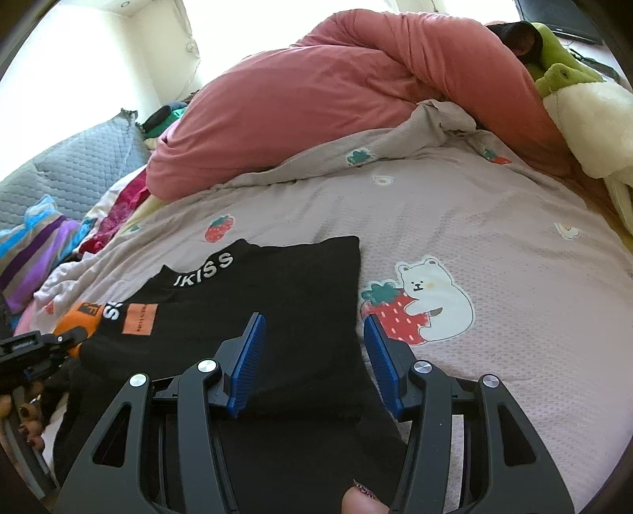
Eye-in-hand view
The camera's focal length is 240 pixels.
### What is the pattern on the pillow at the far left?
It has wavy stripes in colours such as purple, blue and yellow.

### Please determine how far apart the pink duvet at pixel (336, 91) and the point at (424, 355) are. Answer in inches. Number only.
16.6

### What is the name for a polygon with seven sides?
A seven-sided polygon is called a heptagon.

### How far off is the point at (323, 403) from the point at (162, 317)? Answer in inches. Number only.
8.6

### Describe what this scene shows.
A gripper with blue-tipped fingers is held over a bed, where a black garment with white lettering lies on a pale printed cover. A bunched coral-pink duvet is piled behind it, with a green and white plush item on the right and a striped pillow on the left. Another gripper and some fingers show at the left edge.

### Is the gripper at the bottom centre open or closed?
It is open.

